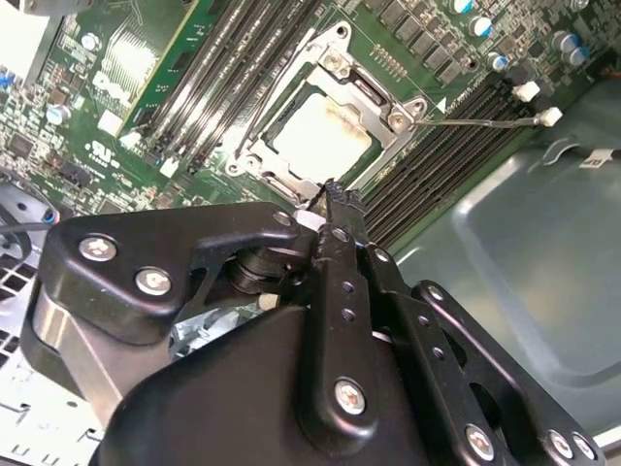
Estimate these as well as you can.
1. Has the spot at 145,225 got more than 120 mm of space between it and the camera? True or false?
False
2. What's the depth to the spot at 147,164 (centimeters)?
22.5 cm
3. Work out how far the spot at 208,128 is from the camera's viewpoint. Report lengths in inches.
8.3 in
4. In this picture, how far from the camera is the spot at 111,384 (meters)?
0.060 m
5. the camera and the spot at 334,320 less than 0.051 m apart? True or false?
False
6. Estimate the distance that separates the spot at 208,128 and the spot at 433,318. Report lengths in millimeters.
163 mm
